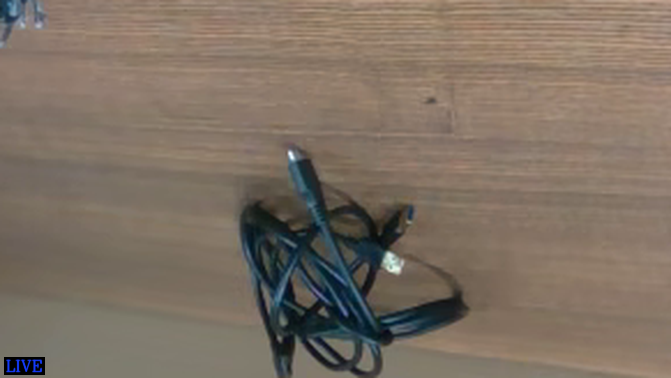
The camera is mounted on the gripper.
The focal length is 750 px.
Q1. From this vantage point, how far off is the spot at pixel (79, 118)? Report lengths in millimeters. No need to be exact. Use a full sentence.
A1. The depth at the spot at pixel (79, 118) is 465 millimeters.

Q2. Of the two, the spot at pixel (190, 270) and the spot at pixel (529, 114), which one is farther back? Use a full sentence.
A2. Between the spot at pixel (190, 270) and the spot at pixel (529, 114), the greater distance from the camera belongs to the spot at pixel (190, 270).

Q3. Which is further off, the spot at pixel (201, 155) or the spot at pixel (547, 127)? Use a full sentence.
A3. When the spot at pixel (201, 155) and the spot at pixel (547, 127) are compared by camera distance, the farther is the spot at pixel (201, 155).

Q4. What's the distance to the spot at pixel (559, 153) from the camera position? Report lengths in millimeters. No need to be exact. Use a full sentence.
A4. From the lens, the spot at pixel (559, 153) is about 377 millimeters away.

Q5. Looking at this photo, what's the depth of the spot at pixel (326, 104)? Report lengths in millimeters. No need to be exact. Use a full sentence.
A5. The spot at pixel (326, 104) appears at a camera distance of 394 millimeters.

